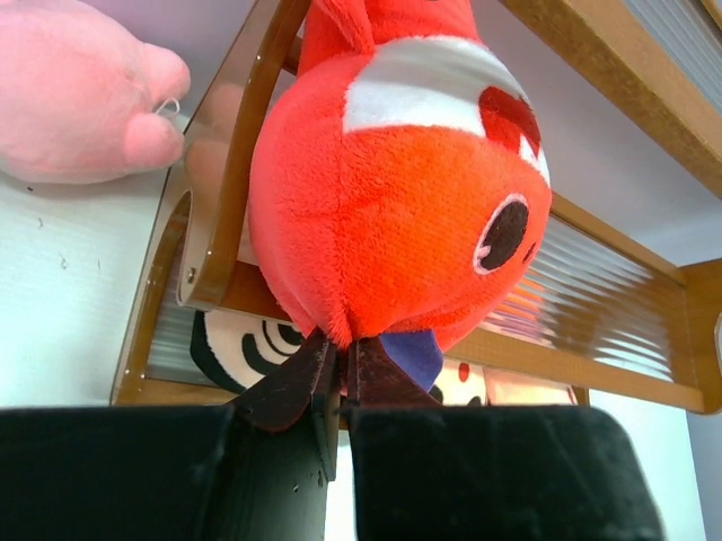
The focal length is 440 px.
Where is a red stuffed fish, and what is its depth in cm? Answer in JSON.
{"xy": [402, 194], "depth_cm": 11.0}
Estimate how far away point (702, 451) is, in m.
0.76
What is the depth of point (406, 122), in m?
0.11
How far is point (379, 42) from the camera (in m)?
0.12
